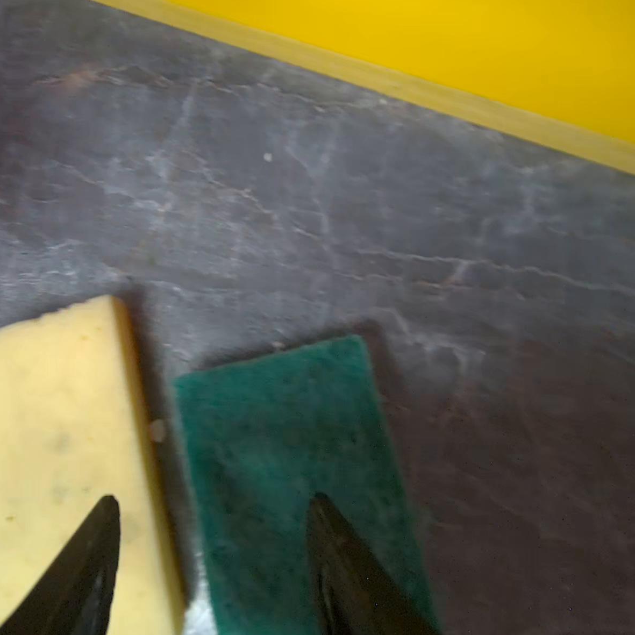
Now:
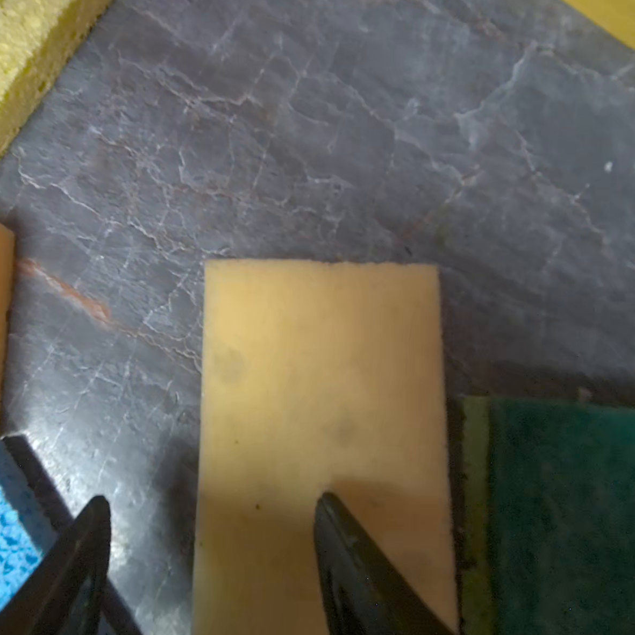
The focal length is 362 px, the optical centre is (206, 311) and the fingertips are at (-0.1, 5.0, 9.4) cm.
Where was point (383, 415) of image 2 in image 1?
[85, 421]
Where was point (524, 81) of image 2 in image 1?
[194, 113]
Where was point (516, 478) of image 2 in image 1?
[196, 437]
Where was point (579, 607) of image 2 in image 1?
[252, 522]
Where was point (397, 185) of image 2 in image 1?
[113, 229]
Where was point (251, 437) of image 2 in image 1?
[0, 467]
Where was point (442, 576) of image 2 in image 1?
[144, 531]
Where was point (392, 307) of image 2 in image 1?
[81, 337]
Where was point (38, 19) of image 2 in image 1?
out of view
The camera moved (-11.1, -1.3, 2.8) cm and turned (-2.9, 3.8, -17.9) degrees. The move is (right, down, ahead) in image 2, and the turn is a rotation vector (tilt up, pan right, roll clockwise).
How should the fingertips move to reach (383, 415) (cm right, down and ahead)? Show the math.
In image 1: (85, 421)
Lens distortion: small
With the camera's turn undone = (85, 421) rotated by (2.9, -3.8, 17.9) degrees = (34, 358)
Parallax in x = 34 - 383 = -349 px
Pixels from centre = 34 - 206 = -172 px
Depth = (focal length × move right - pixels from centre × move ahead) / parallax = (362 × (-11.1) - (-172) × 2.8) / (-349) = (-4018.2 - (-481.6)) / (-349) = -3536.6 / (-349) = 10.1 cm
Right of the camera ≈ 4.9 cm
Down from the camera ≈ 2.7 cm
From the fingertips = (right, down, depth) - fingertips = (4.9, 2.7, 10.1) - (-0.1, 5.0, 9.4) = (5.0, -2.3, 0.7) cm
Between the fingers? no
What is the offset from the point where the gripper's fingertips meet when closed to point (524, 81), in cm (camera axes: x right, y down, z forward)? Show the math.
In image 1: (194, 113)
Lens distortion: small
With the camera's turn undone = (194, 113) rotated by (2.9, -3.8, 17.9) degrees = (236, 91)
Parallax in x = 236 - 524 = -288 px
Pixels from centre = 236 - 206 = 30 px
Depth = (focal length × move right - pixels from centre × move ahead) / parallax = (362 × (-11.1) - 30 × 2.8) / (-288) = (-4018.2 - 84) / (-288) = -4102.2 / (-288) = 14.2 cm
Right of the camera ≈ 12.5 cm
Down from the camera ≈ -8.5 cm
From the fingertips = (right, down, depth) - fingertips = (12.5, -8.5, 14.2) - (-0.1, 5.0, 9.4) = (12.6, -13.5, 4.8) cm
Between the fingers? no
